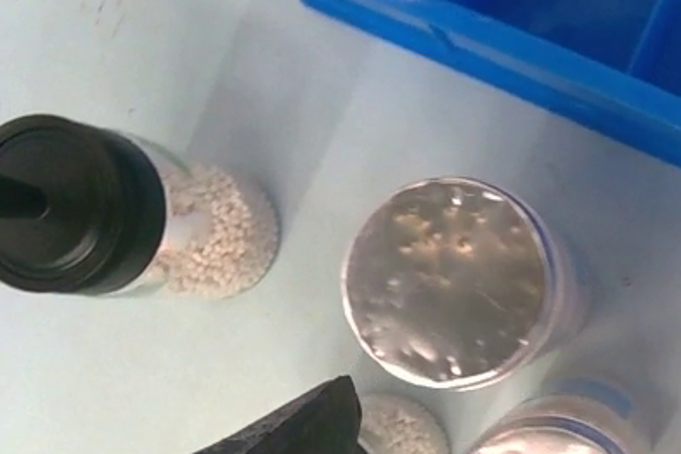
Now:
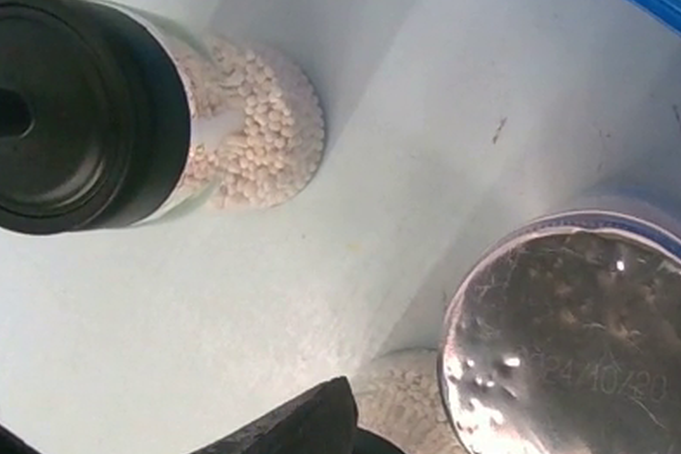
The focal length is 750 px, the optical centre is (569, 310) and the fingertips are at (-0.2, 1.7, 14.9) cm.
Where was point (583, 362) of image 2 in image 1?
[441, 273]
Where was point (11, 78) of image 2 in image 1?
[36, 177]
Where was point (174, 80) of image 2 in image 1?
[156, 179]
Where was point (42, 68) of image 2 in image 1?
[59, 170]
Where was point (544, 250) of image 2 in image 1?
[405, 200]
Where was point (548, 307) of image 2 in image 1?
[412, 239]
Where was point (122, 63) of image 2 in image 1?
[118, 165]
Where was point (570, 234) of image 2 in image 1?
[421, 186]
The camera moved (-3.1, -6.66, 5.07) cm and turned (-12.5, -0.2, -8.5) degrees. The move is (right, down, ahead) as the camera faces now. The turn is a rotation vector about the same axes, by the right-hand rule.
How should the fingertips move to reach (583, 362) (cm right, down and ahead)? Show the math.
Match in image 1: (441, 273)
Lens distortion: small
Corrected for the turn = (441, 273) rotated by (12.5, 0.2, 8.5) degrees = (458, 86)
Parallax in y = 86 − 362 = -276 px
Pixels from centre = 86 − 310 = -224 px
Depth = (focal length × move down − pixels from centre × move ahead) / parallax = (750 × (-6.66) − (-224) × 5.07) / (-276) = (-4995 − (-1135.68)) / (-276) = -3859.32 / (-276) = 14.0 cm
Right of the camera = (x − centre x) × depth / focal length = (583 − 569) × 14.0 / 750 = 0.3 cm
Down from the camera = (y − centre y) × depth / focal length = (362 − 310) × 14.0 / 750 = 1.0 cm
Offset = (right, down, depth) − fingertips = (0.3, 1.0, 14.0) − (-0.2, 1.7, 14.9) = (0.5, -0.7, -0.9) cm
Is that point where the fingertips would close? maybe
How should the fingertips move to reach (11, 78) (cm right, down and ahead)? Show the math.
Match in image 1: (36, 177)
Lens distortion: small
Corrected for the turn = (36, 177) rotated by (12.5, 0.2, 8.5) degrees = (38, -86)
Parallax in y = -86 − 78 = -164 px
Pixels from centre = -86 − 310 = -396 px
Depth = (focal length × move down − pixels from centre × move ahead) / parallax = (750 × (-6.66) − (-396) × 5.07) / (-164) = (-4995 − (-2007.72)) / (-164) = -2987.28 / (-164) = 18.2 cm
Right of the camera ≈ -13.8 cm
Down from the camera ≈ -5.7 cm
Offset = (right, down, depth) − fingertips = (-13.8, -5.7, 18.2) − (-0.2, 1.7, 14.9) = (-13.6, -7.4, 3.3) cm
Is that point where the fingertips would close? no
